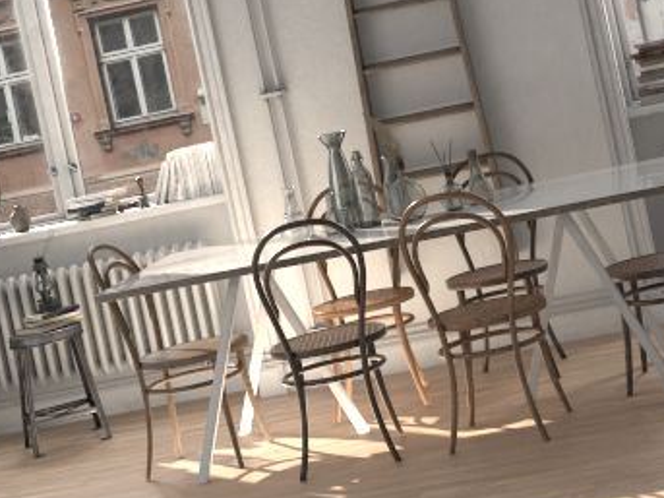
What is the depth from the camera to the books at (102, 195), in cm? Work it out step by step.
Edges: (72, 203), (129, 192)
True span parallel to the image plane: about 28.3 cm
Span in pixels = sqrt((129 - 72)^2 + (203 - 192)^2) = 58 px
Focal length: about 1720 px
Distance = focal length * true span / span in pixels = 1720 * 28.3 / 58 = 839.2 cm
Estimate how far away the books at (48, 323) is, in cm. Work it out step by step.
Edges: (15, 332), (81, 321)
True span parallel to the image plane: about 30.5 cm
Span in pixels = sqrt((81 - 15)^2 + (332 - 321)^2) = 67 px
Distance = focal length * true span / span in pixels = 1720 * 30.5 / 67 = 783.0 cm
